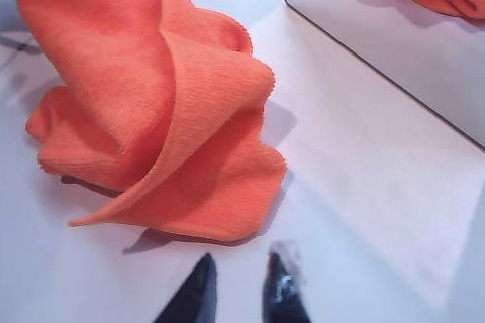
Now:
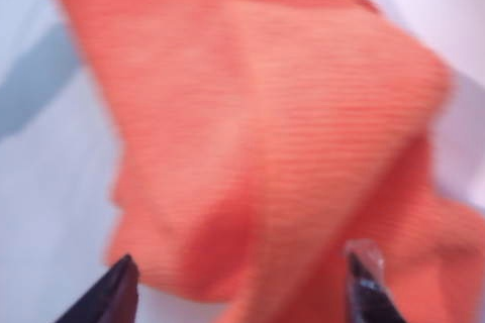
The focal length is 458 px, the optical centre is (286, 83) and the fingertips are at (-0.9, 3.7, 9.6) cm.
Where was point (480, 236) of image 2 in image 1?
[280, 162]
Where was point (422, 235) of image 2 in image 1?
[243, 159]
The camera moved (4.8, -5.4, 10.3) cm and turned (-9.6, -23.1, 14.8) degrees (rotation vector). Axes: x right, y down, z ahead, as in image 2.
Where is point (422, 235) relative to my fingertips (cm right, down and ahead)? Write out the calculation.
Match in image 1: (243, 159)
Lens distortion: small
Without the rotation = (243, 159) rotated by (9.6, 23.1, -14.8) degrees = (442, 67)
Parallax in y = 67 - 235 = -168 px
Pixels from centre = 67 - 83 = -16 px
Depth = (focal length * move down - pixels from centre * move ahead) / parallax = (458 * (-5.4) - (-16) * 10.3) / (-168) = (-2473.2 - (-164.8)) / (-168) = -2308.4 / (-168) = 13.7 cm
Right of the camera = (x - centre x) * depth / focal length = (422 - 286) * 13.7 / 458 = 4.1 cm
Down from the camera = (y - centre y) * depth / focal length = (235 - 83) * 13.7 / 458 = 4.5 cm
Offset = (right, down, depth) - fingertips = (4.1, 4.5, 13.7) - (-0.9, 3.7, 9.6) = (5.0, 0.8, 4.1) cm
Is that point where the fingertips would close? no
